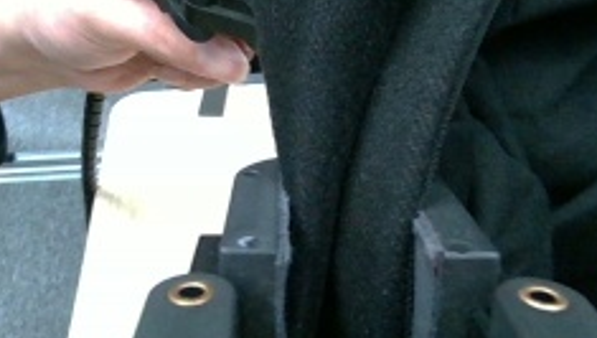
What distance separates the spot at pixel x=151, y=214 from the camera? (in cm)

38.7 centimeters

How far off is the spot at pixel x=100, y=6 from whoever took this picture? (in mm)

185 millimeters

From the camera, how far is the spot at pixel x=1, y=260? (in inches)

43.7 inches

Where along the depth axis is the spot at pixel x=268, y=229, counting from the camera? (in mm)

80 millimeters

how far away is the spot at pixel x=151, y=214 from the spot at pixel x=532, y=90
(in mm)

289 millimeters

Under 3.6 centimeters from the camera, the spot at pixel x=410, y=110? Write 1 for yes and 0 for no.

0

